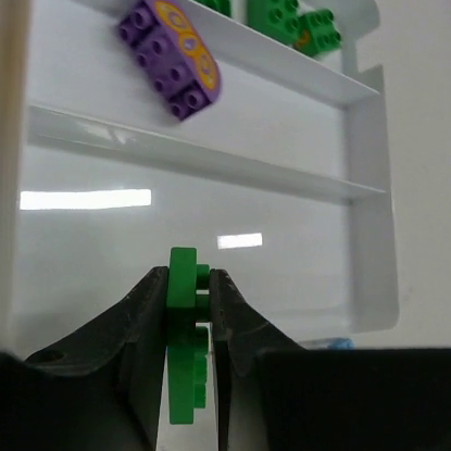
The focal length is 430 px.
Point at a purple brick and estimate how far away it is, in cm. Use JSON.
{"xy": [158, 32], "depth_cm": 21.5}
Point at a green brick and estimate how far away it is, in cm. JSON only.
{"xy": [271, 8], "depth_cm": 28.4}
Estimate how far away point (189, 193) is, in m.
0.250
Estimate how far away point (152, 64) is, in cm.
23.0
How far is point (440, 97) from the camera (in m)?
0.473
